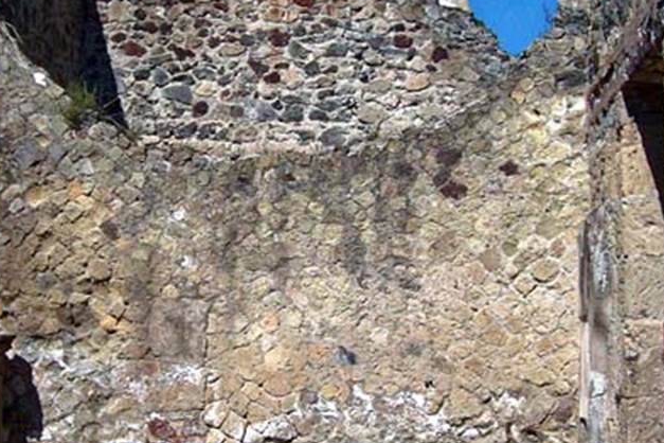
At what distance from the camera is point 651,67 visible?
476 cm

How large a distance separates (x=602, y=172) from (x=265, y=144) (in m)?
4.78

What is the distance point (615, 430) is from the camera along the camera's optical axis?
5.07 m

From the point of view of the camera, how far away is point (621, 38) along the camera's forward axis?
508 centimetres

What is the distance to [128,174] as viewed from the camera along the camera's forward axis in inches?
252

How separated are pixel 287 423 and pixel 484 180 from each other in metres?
1.66

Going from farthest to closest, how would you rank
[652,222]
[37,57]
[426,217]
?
[37,57]
[426,217]
[652,222]

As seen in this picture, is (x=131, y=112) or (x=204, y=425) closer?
(x=204, y=425)

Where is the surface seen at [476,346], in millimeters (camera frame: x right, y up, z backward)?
(752, -650, -5905)

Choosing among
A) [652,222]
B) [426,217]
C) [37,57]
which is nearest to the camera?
[652,222]

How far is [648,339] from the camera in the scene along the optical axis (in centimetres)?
486

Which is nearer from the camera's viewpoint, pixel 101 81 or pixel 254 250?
pixel 254 250

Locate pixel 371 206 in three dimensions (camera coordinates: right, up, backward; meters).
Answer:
(0.21, 0.08, -6.11)

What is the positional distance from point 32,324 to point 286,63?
4.32 m

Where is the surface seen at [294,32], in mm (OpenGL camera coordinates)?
(-328, 1663, -10019)

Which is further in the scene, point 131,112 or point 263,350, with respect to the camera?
point 131,112

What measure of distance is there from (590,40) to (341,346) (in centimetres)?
204

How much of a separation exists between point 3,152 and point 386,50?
423cm

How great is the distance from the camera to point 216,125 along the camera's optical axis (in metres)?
9.96

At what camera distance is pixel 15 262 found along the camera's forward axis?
255 inches

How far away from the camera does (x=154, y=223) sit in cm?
632

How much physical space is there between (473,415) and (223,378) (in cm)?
136

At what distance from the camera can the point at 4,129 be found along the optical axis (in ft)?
21.8
